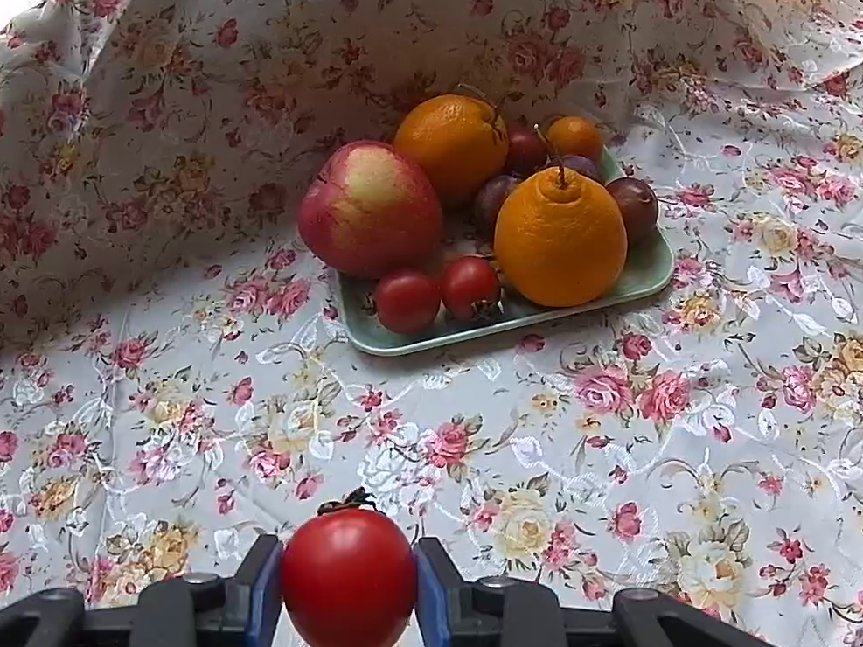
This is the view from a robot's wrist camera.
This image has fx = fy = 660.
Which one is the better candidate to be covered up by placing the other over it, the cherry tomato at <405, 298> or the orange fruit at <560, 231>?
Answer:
the cherry tomato
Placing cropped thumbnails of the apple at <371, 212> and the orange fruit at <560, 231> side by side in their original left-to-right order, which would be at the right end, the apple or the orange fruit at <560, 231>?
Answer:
the orange fruit
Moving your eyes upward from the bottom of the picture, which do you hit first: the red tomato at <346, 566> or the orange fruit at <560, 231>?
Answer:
the red tomato
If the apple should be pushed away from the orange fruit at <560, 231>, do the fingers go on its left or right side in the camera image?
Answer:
right
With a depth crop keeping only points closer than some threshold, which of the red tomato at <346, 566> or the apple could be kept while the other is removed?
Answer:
the red tomato
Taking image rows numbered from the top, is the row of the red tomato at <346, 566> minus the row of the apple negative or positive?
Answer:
positive
